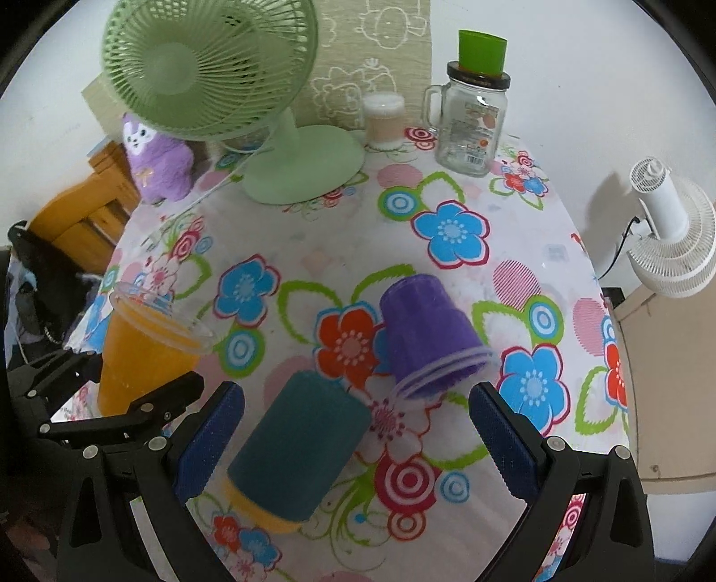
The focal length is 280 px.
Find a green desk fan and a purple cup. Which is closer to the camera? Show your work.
Green desk fan: at (250, 121), depth ≈ 20.3 cm
Purple cup: at (427, 335), depth ≈ 16.1 cm
Depths: 16.1 < 20.3
Closer: purple cup
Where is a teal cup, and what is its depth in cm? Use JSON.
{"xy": [297, 447], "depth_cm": 15.0}
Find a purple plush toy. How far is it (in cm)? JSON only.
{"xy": [156, 156], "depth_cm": 29.2}
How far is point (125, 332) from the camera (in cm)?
10.8
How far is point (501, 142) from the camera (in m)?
0.341
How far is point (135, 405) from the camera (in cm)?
9.7
